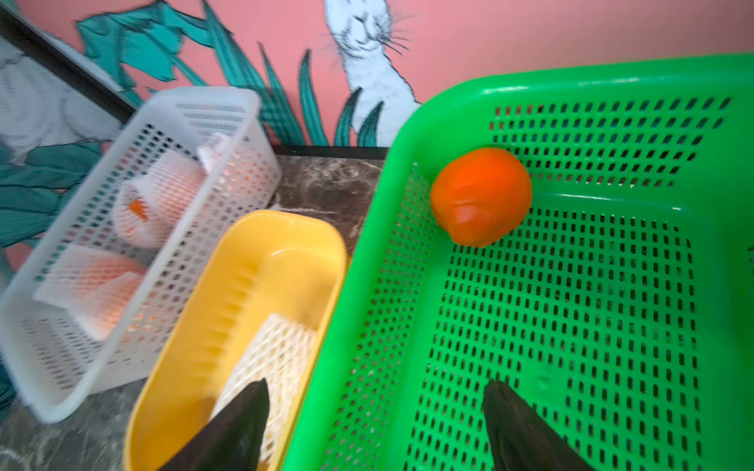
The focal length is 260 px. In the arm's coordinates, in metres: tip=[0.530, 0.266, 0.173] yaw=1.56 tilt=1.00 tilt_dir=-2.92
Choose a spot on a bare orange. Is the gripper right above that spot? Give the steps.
Bare orange: pixel (481, 195)
Spot straight below the gripper: (435, 394)
Offset right in the image ≈ 0.057 m
Offset up in the image ≈ 0.122 m
Image right, in the arm's axes = (cos(yaw), sin(yaw)) = (cos(1.56), sin(1.56)) = (0.011, 1.000)
Image up, in the arm's axes = (-sin(yaw), cos(yaw)) = (-1.000, 0.011)
Move = offset right × image right + offset up × image up = 0.057 × (0.011, 1.000) + 0.122 × (-1.000, 0.011) = (-0.121, 0.058) m
New position = tip + move = (0.530, 0.266) + (-0.121, 0.058) = (0.409, 0.324) m
Distance to move = √((-0.121)² + 0.058²) = 0.134 m
Lined up (within 0.02 m)? 0.134 ≥ 0.02, so no
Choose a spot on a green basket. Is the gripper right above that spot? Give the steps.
Green basket: pixel (612, 77)
Spot straight below the gripper: (435, 394)
Offset right in the image ≈ 0.143 m
Offset up in the image ≈ 0.167 m
Image right, in the arm's axes = (cos(yaw), sin(yaw)) = (cos(1.56), sin(1.56)) = (0.011, 1.000)
Image up, in the arm's axes = (-sin(yaw), cos(yaw)) = (-1.000, 0.011)
Move = offset right × image right + offset up × image up = 0.143 × (0.011, 1.000) + 0.167 × (-1.000, 0.011) = (-0.165, 0.145) m
New position = tip + move = (0.530, 0.266) + (-0.165, 0.145) = (0.365, 0.411) m
Distance to move = √((-0.165)² + 0.145²) = 0.220 m
Lined up (within 0.02 m)? 0.220 ≥ 0.02, so no
